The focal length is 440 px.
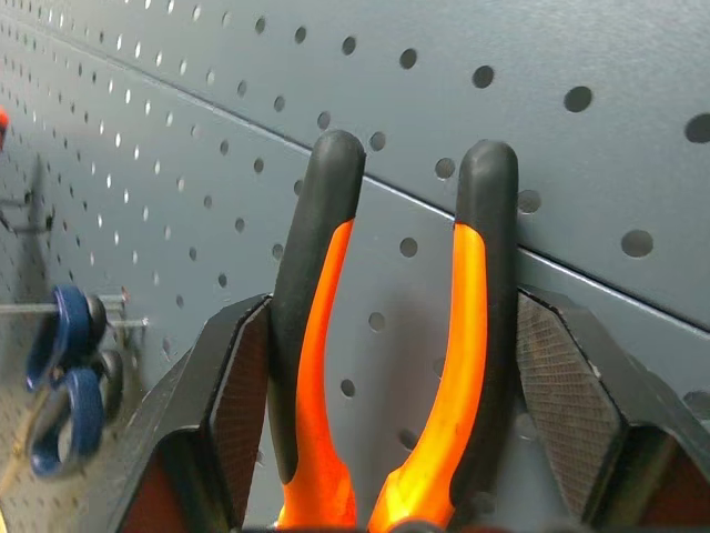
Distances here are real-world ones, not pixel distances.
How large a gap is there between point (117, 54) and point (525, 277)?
23.7 centimetres

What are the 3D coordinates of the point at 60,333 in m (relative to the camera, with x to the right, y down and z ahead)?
(-0.125, 0.029, 0.188)

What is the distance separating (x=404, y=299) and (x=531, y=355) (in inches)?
1.64

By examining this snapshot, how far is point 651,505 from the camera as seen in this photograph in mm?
62

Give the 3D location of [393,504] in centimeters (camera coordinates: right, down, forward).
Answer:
(0.8, 4.4, 8.1)

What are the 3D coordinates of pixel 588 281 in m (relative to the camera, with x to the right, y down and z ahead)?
(0.053, 0.003, 0.096)

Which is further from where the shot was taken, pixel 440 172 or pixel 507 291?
pixel 440 172

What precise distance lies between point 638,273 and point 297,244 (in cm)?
7.1

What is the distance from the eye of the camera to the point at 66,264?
0.272 m

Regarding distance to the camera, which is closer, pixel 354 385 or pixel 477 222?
pixel 477 222

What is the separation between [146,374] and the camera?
0.208 meters

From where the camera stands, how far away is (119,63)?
228 mm

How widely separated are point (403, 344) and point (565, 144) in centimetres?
6.4

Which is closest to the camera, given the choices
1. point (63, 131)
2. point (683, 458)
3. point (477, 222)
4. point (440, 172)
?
point (683, 458)

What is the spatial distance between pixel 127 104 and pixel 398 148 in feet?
0.547

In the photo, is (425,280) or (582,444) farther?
(425,280)

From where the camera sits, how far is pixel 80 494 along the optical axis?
25.9cm

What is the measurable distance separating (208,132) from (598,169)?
0.471 feet

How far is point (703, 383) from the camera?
83 millimetres

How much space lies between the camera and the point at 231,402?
0.226ft

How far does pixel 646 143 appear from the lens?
3.52 inches

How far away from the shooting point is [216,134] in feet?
0.573

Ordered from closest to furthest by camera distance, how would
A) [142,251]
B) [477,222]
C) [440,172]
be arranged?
[477,222] → [440,172] → [142,251]
